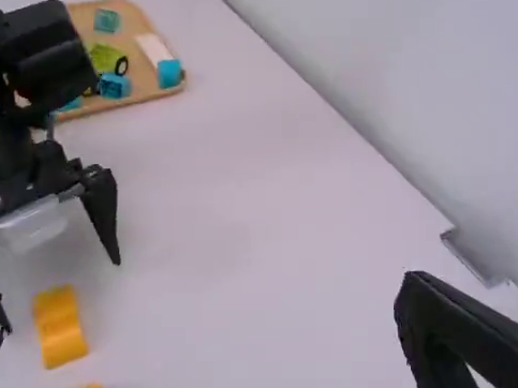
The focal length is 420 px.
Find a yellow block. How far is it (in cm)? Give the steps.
Location: (57, 314)
Edges: (51, 291), (66, 361)
Size in pixels = sqrt((66 - 51)^2 + (361 - 291)^2) = 72 px
Actual size: about 5.6 cm
Distance from the camera = focal length * actual size / size in pixels = 420 * 5.6 / 72 = 32.7 cm
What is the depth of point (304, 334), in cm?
36.0
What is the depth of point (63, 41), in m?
0.308
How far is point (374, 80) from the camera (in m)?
0.536
